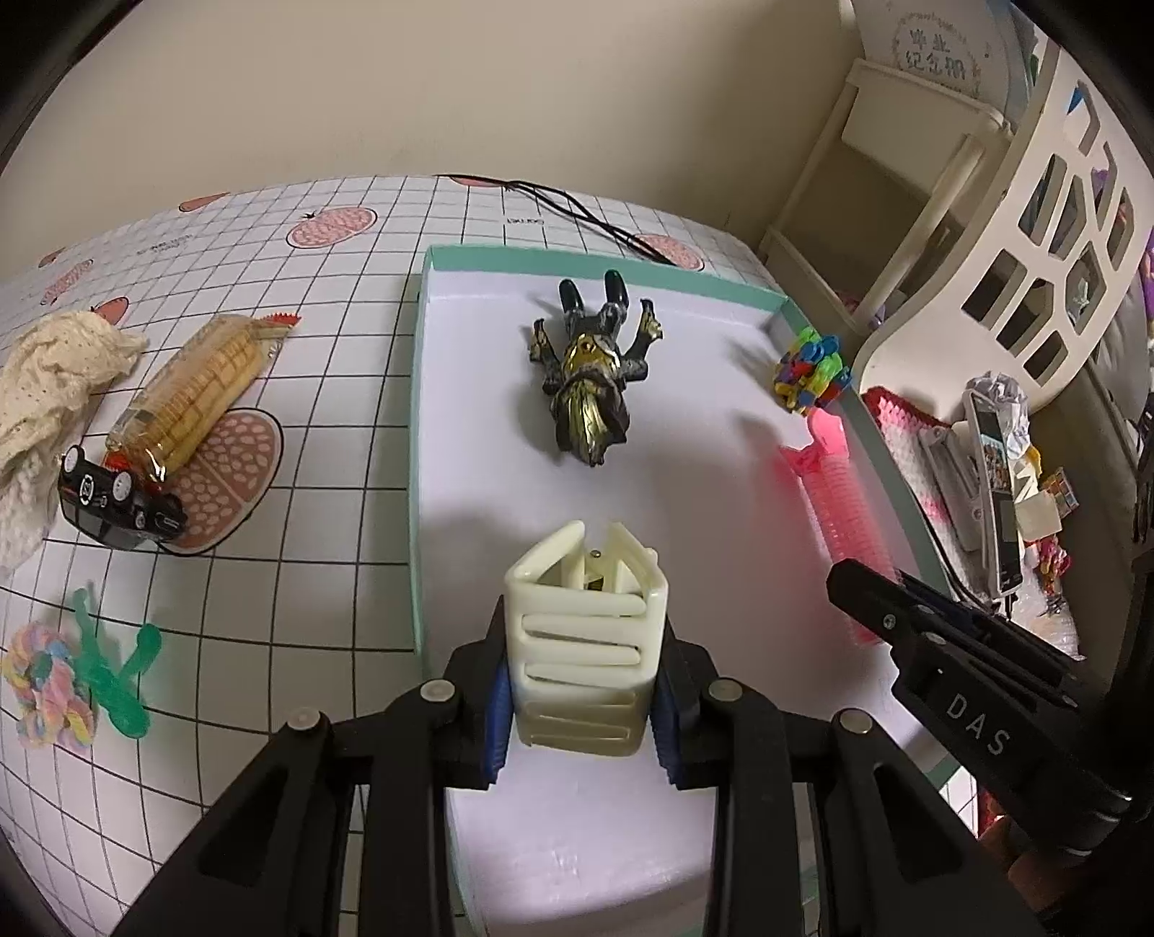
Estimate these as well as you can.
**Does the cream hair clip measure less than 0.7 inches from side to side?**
No.

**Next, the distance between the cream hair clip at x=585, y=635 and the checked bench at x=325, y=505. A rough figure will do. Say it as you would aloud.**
Four inches.

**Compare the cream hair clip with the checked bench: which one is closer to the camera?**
The cream hair clip.

